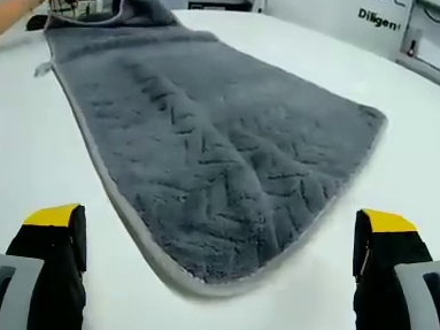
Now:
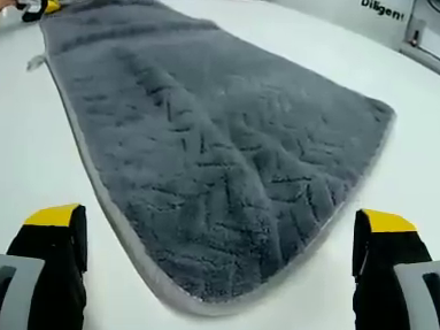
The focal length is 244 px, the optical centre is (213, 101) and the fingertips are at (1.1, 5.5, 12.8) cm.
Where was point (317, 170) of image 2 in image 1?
[310, 169]
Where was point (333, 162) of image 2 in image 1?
[326, 162]
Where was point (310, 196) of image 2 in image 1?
[303, 190]
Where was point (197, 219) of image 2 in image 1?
[199, 210]
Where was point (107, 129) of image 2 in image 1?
[115, 131]
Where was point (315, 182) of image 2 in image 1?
[308, 178]
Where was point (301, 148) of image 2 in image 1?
[295, 150]
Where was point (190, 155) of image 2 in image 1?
[192, 154]
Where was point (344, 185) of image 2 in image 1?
[335, 182]
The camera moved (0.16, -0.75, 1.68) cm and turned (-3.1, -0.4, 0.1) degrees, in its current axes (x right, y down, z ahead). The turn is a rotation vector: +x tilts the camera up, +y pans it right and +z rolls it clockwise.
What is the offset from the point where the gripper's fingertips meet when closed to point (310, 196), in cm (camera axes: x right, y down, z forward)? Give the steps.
In image 1: (303, 190)
Lens distortion: large, but it mostly cancels out here
Without the rotation = (303, 190) rotated by (3.1, 0.4, -0.1) degrees = (303, 175)
Parallax in y = 175 − 196 = -21 px
Pixels from centre = 175 − 101 = 74 px
Depth = (focal length × move down − pixels from centre × move ahead) / parallax = (244 × (-0.75) − 74 × 1.68) / (-21) = (-183 − 124.32) / (-21) = -307.32 / (-21) = 14.6 cm
Right of the camera ≈ 6.6 cm
Down from the camera ≈ 6.4 cm
Offset = (right, down, depth) − fingertips = (6.6, 6.4, 14.6) − (1.1, 5.5, 12.8) = (5.5, 0.9, 1.8) cm
Between the fingers? no
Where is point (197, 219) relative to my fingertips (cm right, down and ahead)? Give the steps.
In image 1: (199, 210)
Lens distortion: too large to triangulate
Estimated depth ≈ 12.3 cm
Right of the camera ≈ -0.9 cm
Down from the camera ≈ 6.5 cm
Offset = (right, down, depth) − fingertips = (-0.9, 6.5, 12.3) − (1.1, 5.5, 12.8) = (-2.0, 1.0, -0.5) cm
Between the fingers? yes
